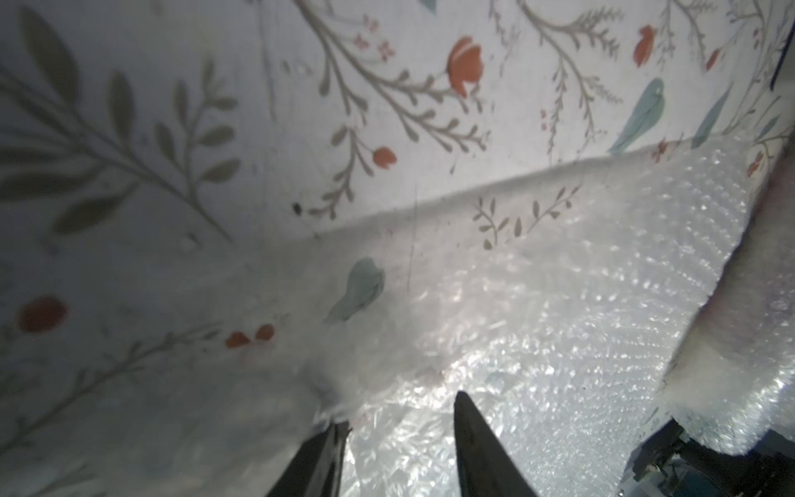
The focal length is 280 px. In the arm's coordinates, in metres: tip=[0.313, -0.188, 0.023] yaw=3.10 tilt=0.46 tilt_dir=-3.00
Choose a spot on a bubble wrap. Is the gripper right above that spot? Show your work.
Bubble wrap: pixel (727, 396)
Going straight down, the gripper lands at: (388, 388)
Offset right in the picture ≈ 0.296 m
Offset up in the picture ≈ -0.117 m
Picture right, in the arm's axes = (cos(yaw), sin(yaw)) = (cos(3.10), sin(3.10)) = (-0.999, 0.042)
Picture up, in the arm's axes = (-sin(yaw), cos(yaw)) = (-0.042, -0.999)
Move = offset right × picture right + offset up × picture up = 0.296 × (-0.999, 0.042) + (-0.117) × (-0.042, -0.999) = (-0.291, 0.129) m
Goal = tip + move = (0.313, -0.188) + (-0.291, 0.129) = (0.022, -0.059) m
Distance to move = √((-0.291)² + 0.129²) = 0.318 m
Lined up (within 0.02 m)? 0.318 ≥ 0.02, so no
